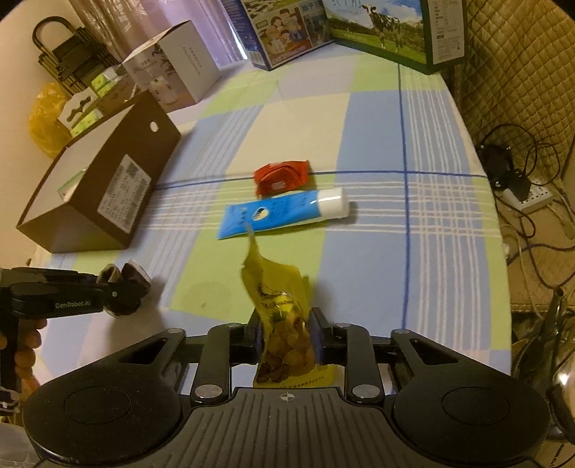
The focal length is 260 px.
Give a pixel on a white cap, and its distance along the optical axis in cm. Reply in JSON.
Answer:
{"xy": [333, 204], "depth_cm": 22.2}

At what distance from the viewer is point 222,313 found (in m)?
0.230

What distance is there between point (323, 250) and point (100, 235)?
293mm

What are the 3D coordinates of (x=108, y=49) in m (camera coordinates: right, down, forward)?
(-1.320, -1.468, 1.237)

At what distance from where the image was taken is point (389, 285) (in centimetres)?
19.6

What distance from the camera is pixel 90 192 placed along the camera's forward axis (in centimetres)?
26.4

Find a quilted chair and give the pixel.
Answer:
[517,108]

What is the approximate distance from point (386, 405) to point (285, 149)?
31.0 centimetres

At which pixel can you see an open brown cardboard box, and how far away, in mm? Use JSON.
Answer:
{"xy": [108, 187], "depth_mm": 292}

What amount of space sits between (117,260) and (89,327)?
10.5 centimetres

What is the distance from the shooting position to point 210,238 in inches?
11.17

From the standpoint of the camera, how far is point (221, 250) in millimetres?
269

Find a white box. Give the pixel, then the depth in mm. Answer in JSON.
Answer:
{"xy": [172, 68], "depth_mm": 412}

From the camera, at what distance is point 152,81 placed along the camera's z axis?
0.449m

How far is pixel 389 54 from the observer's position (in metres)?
0.354

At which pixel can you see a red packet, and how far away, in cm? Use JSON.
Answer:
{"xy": [282, 176], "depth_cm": 27.0}

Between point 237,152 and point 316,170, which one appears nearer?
point 316,170

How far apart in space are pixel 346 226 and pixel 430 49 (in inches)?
12.82

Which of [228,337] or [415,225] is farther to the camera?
[415,225]

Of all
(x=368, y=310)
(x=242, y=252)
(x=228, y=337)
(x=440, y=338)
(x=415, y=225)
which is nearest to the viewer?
(x=228, y=337)

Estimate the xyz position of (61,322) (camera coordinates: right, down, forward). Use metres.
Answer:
(-0.364, 0.119, 0.307)

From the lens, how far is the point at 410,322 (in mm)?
176

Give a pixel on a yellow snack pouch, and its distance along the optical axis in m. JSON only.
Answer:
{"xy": [280, 309], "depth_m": 0.128}
